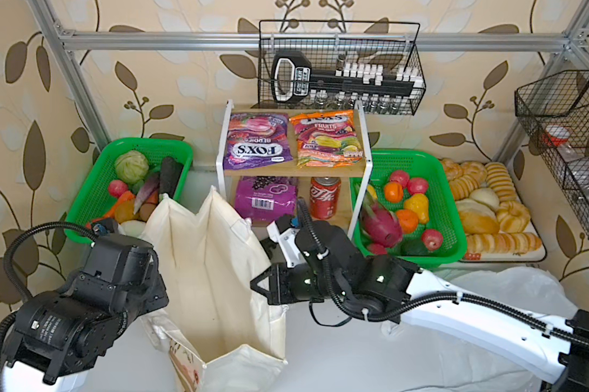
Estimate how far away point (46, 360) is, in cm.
37.7
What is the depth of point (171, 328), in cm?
60.6
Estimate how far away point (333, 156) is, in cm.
74.9
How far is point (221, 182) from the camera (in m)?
0.787
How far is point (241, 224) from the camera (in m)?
0.713
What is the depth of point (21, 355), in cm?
38.3
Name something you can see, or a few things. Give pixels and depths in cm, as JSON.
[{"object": "orange fruit candy bag", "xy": [320, 142], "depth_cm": 77.0}, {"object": "green cabbage", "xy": [132, 167], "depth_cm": 112.2}, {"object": "purple Fox's candy bag", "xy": [249, 143], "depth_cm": 78.1}]
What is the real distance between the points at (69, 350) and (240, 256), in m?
0.375
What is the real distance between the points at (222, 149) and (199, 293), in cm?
34.1
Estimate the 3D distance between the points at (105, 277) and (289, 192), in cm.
49.2
